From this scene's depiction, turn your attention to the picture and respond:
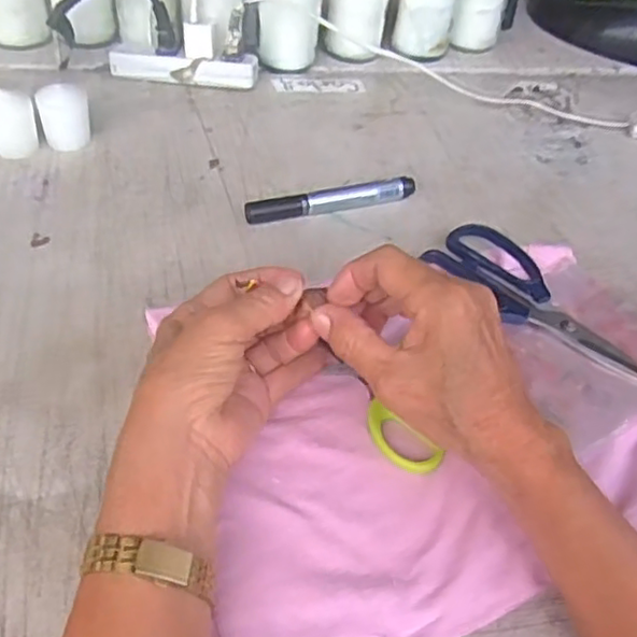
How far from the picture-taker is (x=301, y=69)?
741 millimetres

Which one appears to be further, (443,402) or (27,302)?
(27,302)

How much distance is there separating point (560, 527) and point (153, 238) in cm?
33.0

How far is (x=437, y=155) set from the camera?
62.4 cm

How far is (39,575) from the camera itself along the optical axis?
1.017 ft

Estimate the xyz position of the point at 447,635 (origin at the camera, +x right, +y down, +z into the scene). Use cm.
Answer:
(5.9, 14.5, 30.6)

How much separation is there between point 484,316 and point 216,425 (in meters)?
0.132

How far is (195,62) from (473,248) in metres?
0.341

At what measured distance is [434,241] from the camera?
0.507 metres

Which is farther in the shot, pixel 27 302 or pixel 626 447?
pixel 27 302

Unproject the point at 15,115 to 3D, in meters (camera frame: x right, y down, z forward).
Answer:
(-0.233, -0.155, 0.548)

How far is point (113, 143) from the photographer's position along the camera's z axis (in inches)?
22.92

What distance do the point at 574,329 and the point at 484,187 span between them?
7.31 inches

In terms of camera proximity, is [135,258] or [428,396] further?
[135,258]

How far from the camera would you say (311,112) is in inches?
25.91

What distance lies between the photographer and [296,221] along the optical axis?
20.58 inches

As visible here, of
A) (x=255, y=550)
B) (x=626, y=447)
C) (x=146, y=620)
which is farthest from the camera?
(x=626, y=447)

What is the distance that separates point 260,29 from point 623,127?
1.208ft

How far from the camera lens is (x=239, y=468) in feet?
1.164

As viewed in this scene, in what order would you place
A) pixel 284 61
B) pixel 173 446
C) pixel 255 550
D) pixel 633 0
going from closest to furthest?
pixel 173 446 → pixel 255 550 → pixel 284 61 → pixel 633 0

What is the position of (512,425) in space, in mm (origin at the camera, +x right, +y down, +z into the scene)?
(86, 48, 306)

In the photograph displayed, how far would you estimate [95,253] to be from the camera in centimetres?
47.4

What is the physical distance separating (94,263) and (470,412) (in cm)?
28.3
